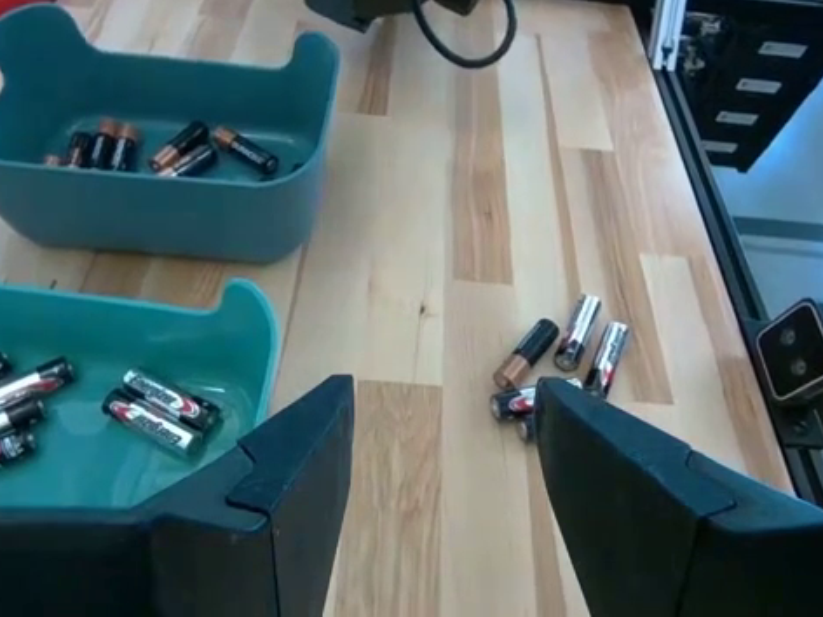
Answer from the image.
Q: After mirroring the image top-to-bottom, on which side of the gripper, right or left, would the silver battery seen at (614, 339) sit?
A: Right
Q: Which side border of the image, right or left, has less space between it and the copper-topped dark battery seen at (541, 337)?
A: Right
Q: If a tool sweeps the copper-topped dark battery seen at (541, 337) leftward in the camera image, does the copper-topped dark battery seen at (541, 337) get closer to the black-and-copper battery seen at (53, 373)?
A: Yes
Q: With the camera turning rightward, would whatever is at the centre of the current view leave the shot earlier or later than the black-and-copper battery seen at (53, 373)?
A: Later
